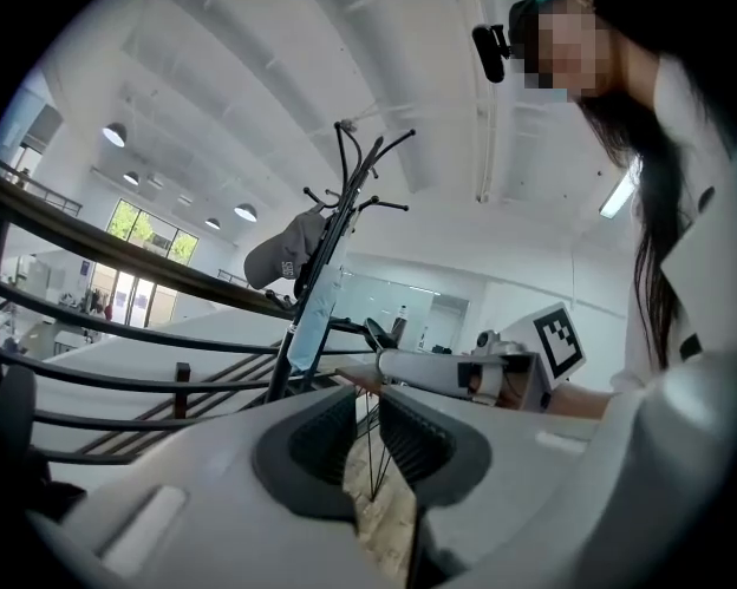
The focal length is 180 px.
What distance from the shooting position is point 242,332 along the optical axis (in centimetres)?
187.8

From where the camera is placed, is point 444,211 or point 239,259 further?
point 239,259

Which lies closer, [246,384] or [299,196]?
[246,384]

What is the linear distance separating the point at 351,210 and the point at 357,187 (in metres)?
0.086

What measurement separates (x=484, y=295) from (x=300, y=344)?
4.221 metres

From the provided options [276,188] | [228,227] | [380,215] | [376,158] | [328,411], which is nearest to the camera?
[328,411]

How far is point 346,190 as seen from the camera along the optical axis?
49.9cm

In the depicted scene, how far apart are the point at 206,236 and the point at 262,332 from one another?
211.39 inches

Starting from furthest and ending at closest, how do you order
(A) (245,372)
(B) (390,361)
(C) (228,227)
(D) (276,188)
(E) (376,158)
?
(C) (228,227), (D) (276,188), (A) (245,372), (E) (376,158), (B) (390,361)

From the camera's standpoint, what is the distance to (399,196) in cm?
304.5

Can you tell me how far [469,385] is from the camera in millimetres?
116

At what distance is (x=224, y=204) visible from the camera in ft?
13.222

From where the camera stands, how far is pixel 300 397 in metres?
0.087

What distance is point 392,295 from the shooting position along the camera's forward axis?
15.165ft

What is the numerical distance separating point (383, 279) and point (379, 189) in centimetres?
232.8

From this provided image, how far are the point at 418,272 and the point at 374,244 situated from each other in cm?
156.4

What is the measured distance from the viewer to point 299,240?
0.413m

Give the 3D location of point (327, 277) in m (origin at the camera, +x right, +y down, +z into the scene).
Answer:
(-0.094, -0.039, 0.405)

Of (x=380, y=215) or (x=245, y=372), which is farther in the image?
(x=380, y=215)

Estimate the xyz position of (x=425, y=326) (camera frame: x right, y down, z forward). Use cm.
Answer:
(144.6, 80.3, 434.0)

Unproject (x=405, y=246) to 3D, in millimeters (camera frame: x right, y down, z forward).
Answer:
(583, -761, 2716)

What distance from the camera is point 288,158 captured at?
280.5cm

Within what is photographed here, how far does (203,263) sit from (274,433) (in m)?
7.086
